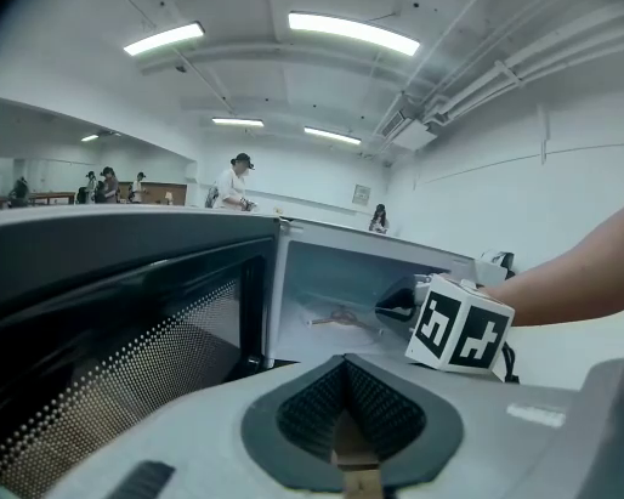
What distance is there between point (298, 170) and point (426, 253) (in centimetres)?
504.9

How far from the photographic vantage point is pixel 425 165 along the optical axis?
3.004 m

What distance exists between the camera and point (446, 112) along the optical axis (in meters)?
1.770

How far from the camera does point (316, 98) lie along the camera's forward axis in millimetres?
3189

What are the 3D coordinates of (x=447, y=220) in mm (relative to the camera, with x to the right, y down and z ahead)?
(1916, -461, 2207)

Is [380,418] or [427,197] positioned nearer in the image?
[380,418]

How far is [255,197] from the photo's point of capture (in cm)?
492.2

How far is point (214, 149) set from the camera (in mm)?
4661

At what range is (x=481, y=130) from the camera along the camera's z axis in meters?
1.629

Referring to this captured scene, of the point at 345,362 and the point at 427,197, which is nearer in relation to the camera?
the point at 345,362

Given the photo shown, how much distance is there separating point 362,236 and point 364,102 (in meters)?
3.926

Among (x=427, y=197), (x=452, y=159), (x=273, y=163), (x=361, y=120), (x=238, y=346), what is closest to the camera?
(x=238, y=346)

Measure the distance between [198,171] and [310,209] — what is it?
3.379 m

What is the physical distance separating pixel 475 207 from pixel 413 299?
242.9cm

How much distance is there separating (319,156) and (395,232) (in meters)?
2.840

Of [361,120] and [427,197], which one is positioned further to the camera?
[361,120]

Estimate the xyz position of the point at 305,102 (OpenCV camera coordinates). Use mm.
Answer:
(-228, -3103, 3393)

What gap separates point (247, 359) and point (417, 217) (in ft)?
11.710

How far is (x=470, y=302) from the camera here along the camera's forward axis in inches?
4.12

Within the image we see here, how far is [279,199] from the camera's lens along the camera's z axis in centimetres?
493.4

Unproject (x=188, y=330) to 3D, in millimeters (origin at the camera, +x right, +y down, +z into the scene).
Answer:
(-89, 55, 113)

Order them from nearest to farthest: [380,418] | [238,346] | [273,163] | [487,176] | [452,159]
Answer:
[380,418] < [238,346] < [487,176] < [452,159] < [273,163]

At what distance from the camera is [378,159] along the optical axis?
471.1 cm
